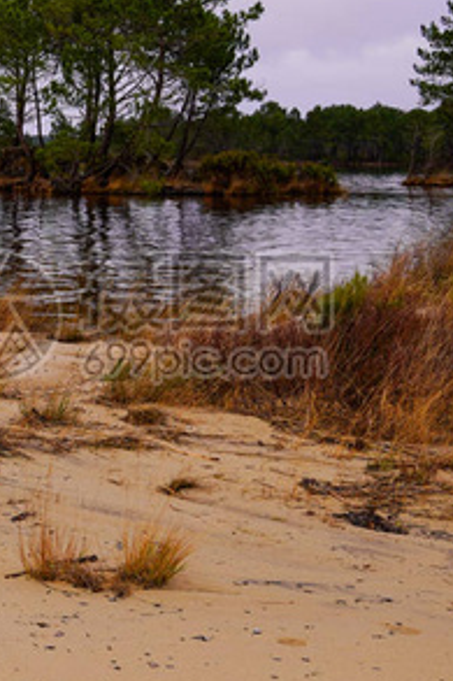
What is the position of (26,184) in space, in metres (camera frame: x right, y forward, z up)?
(-11.73, 53.44, 9.16)

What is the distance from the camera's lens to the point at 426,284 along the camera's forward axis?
1306 cm

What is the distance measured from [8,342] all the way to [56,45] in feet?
128

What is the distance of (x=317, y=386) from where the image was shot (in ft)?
31.7

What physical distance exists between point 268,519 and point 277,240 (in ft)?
80.2

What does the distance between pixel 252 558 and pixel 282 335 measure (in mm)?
4851

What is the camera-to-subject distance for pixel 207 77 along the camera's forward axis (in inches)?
1946

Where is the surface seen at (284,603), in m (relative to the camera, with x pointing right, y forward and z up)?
(0.30, 5.07, -1.41)

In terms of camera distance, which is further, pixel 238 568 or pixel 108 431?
pixel 108 431

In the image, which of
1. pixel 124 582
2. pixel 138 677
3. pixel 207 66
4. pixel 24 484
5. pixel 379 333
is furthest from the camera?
pixel 207 66

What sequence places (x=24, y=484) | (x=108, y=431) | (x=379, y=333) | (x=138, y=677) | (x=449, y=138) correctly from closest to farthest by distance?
(x=138, y=677) < (x=24, y=484) < (x=108, y=431) < (x=379, y=333) < (x=449, y=138)

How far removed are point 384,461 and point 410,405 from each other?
4.83ft

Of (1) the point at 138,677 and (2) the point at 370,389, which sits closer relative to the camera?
(1) the point at 138,677

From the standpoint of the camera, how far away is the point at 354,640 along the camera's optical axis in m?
4.62

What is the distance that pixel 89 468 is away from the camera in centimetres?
728

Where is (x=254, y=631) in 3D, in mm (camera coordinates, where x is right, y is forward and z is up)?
(131, 4669, -1434)

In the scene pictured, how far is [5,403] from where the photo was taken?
30.2 ft

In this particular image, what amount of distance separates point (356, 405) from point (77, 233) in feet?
74.6

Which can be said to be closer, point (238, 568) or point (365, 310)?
point (238, 568)

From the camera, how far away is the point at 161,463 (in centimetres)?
754

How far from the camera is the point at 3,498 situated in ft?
20.8

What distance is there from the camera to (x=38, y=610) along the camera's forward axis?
15.3ft

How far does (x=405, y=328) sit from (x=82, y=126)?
43819 millimetres
